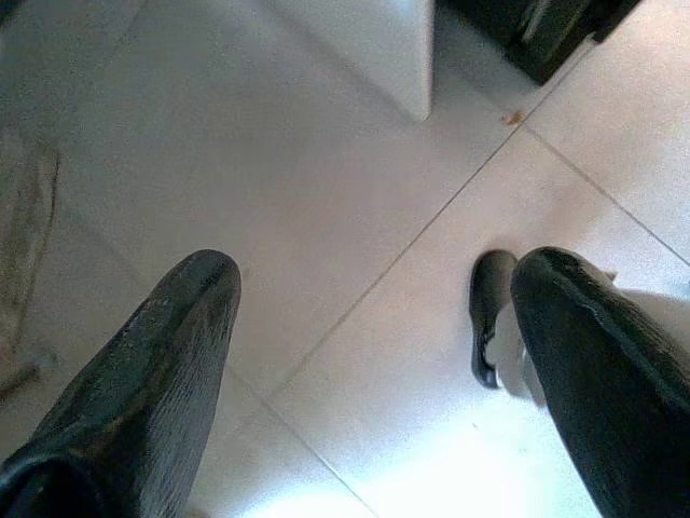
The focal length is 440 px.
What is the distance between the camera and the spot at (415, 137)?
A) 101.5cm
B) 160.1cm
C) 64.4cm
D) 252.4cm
C) 64.4cm
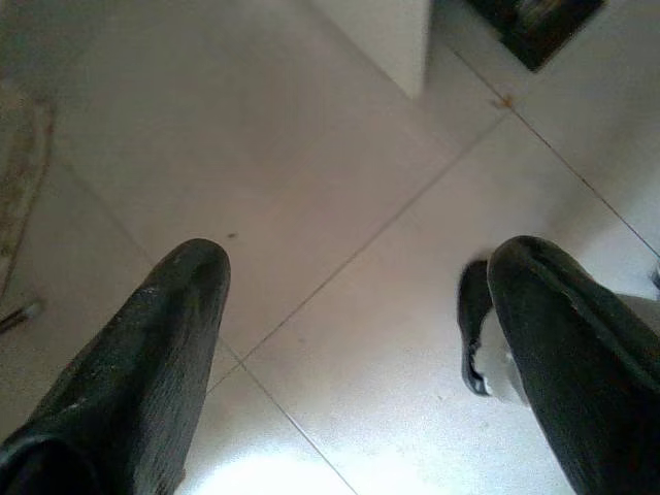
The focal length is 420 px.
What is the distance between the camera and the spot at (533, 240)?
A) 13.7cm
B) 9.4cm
B) 9.4cm
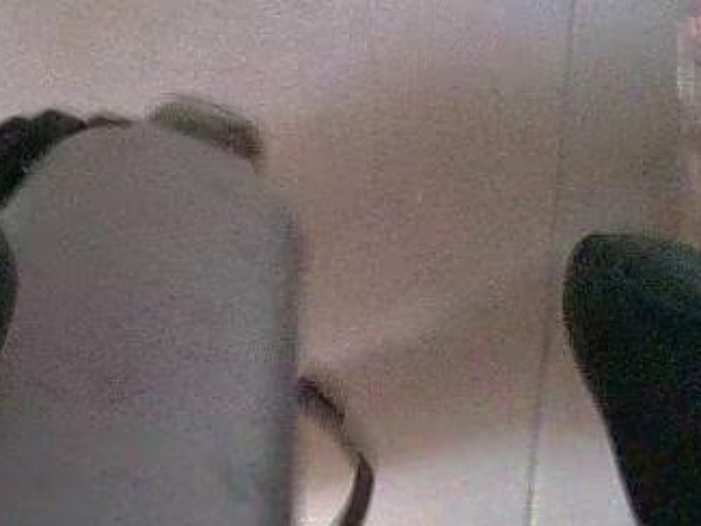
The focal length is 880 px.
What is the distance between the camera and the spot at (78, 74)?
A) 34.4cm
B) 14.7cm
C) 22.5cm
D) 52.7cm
D) 52.7cm
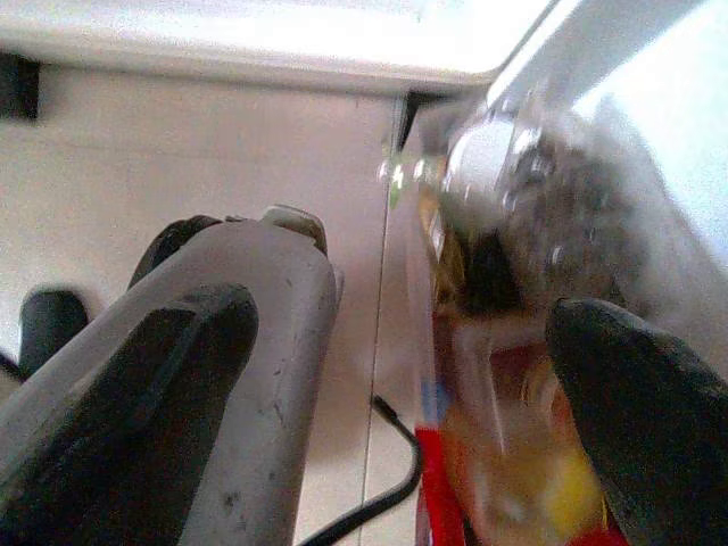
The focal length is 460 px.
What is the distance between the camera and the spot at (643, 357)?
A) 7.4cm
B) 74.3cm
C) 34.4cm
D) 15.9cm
A) 7.4cm
